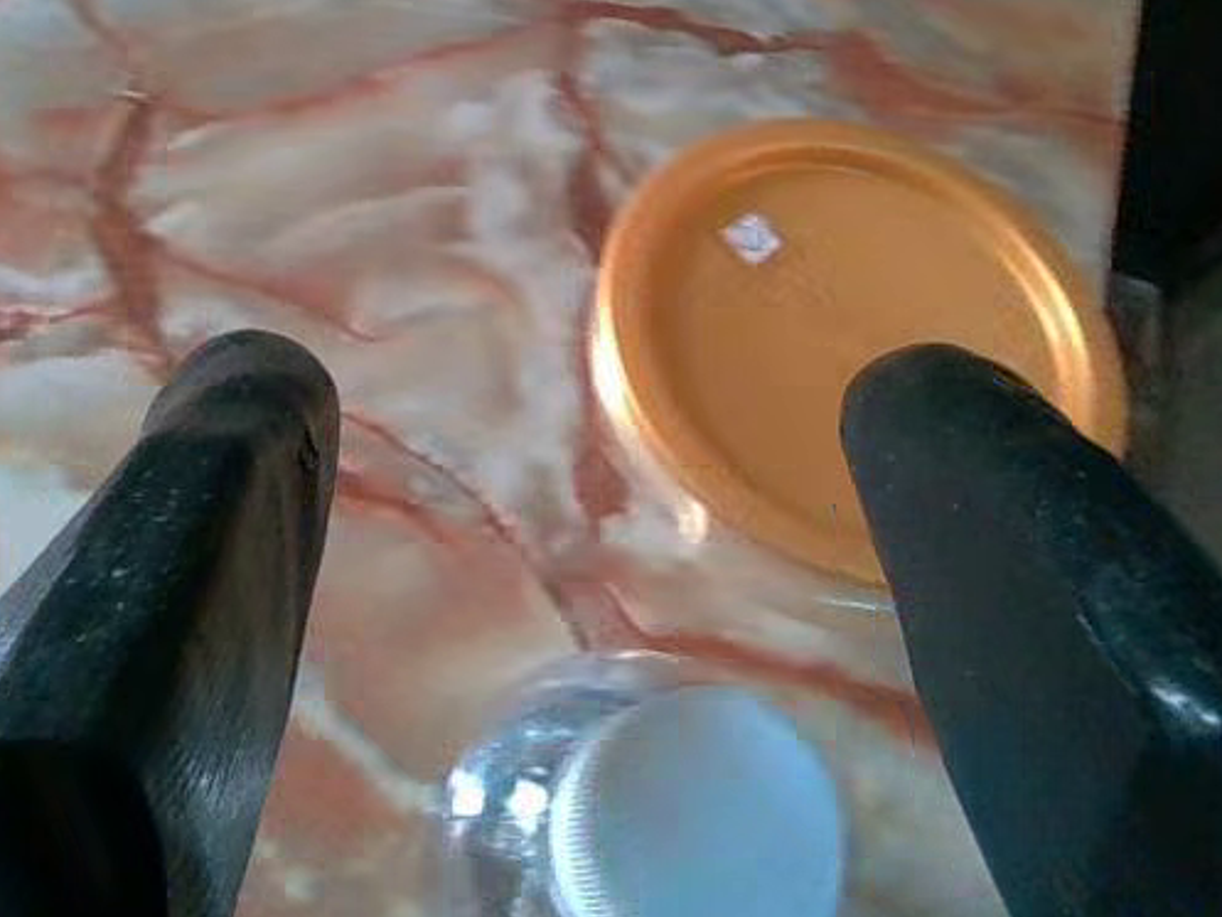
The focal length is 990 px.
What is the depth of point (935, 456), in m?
0.084
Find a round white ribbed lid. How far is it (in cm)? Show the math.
Pixel: (694, 819)
Edges: (551, 811), (837, 811)
Span in the image = 837 - 551 = 286 px
Physical span ≈ 3.1 cm
Distance = focal length × physical span / span in the image = 990 × 3.1 / 286 = 10.7 cm
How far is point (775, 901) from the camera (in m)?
0.102
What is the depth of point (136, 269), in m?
0.286
